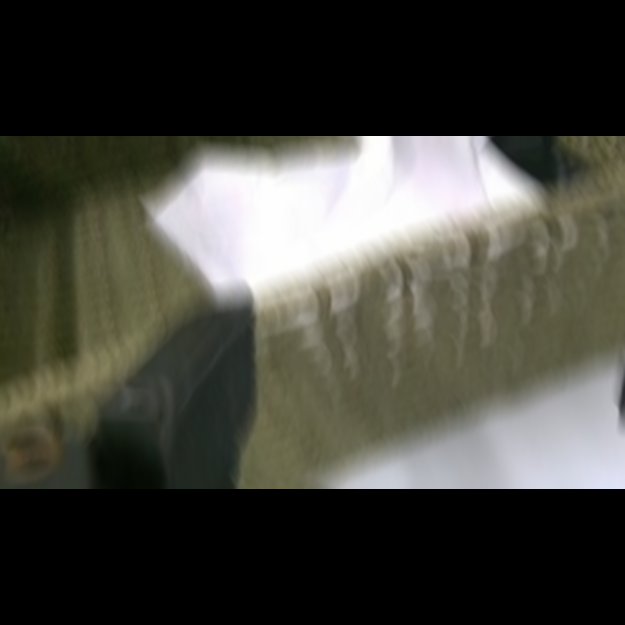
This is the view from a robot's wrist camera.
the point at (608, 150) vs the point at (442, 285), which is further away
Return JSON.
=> {"answer": "point at (608, 150)"}
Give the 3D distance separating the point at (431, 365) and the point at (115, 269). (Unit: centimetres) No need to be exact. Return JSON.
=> {"answer_cm": 22}
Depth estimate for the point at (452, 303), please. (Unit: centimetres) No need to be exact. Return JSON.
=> {"answer_cm": 19}
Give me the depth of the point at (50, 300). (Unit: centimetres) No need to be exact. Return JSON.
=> {"answer_cm": 34}
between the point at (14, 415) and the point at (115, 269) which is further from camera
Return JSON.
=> {"answer": "point at (115, 269)"}
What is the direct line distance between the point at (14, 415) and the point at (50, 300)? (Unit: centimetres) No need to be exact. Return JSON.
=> {"answer_cm": 20}
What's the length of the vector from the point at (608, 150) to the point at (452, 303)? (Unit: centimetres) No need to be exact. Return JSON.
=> {"answer_cm": 21}
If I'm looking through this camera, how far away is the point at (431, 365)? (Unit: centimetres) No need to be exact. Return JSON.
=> {"answer_cm": 21}
